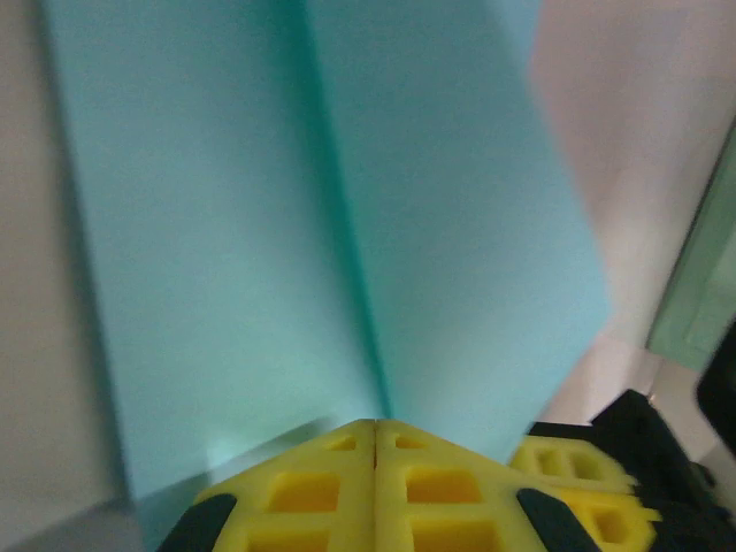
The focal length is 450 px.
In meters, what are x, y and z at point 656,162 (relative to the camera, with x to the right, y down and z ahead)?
(0.149, -0.058, 0.232)

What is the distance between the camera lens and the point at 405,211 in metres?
0.09

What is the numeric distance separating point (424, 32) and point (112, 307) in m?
0.07

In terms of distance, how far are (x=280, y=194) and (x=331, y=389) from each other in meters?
0.05

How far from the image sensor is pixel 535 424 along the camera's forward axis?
0.15 meters

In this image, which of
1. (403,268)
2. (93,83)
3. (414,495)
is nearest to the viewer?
(93,83)

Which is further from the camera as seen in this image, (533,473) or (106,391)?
(533,473)

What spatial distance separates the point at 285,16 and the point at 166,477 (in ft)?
0.25

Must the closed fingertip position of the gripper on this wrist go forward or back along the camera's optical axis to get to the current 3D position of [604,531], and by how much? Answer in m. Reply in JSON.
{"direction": "forward", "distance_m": 0.034}

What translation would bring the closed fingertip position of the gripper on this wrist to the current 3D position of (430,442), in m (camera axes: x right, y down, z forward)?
(0.009, -0.005, -0.014)

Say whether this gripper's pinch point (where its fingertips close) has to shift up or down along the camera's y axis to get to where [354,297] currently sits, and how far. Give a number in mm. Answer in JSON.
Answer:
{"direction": "up", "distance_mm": 30}

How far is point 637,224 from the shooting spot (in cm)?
24.8

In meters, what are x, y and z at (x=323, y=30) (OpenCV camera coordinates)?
(-0.007, -0.037, 0.068)

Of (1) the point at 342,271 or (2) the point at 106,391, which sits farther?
(1) the point at 342,271

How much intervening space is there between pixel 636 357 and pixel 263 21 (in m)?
0.44

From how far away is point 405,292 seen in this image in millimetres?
99

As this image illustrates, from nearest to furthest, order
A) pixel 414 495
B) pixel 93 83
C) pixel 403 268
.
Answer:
1. pixel 93 83
2. pixel 414 495
3. pixel 403 268

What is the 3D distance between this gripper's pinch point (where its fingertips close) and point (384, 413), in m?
0.02

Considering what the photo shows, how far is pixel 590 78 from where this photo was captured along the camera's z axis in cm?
14.3

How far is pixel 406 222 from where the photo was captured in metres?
0.09

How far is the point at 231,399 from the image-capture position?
0.08 metres

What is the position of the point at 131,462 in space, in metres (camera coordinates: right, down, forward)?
(-0.038, 0.030, 0.071)

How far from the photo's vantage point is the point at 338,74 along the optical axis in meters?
0.07

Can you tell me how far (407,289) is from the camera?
9.8 centimetres

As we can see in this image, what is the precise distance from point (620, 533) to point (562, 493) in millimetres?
17

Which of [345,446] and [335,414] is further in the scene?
[335,414]
